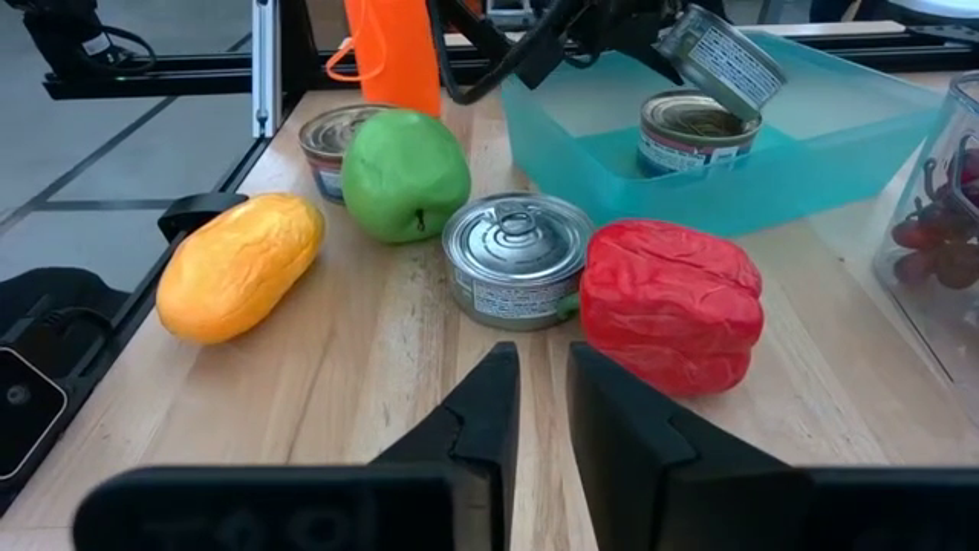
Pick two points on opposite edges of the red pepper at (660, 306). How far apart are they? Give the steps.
Actual span ≈ 7.4 cm
Opposite edges: (580, 283), (759, 335)
Span in pixels = √((759 − 580)² + (335 − 283)²) = 186 px
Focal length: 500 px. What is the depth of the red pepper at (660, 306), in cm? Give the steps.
Depth = focal length × actual span ÷ span in pixels = 500 × 7.4 ÷ 186 = 19.9 cm
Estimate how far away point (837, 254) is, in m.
0.31
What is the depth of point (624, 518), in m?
0.07
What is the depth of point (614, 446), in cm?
7.3
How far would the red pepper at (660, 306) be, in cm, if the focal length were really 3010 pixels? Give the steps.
Depth = focal length × actual span ÷ span in pixels = 3010 × 7.4 ÷ 186 = 119.8 cm
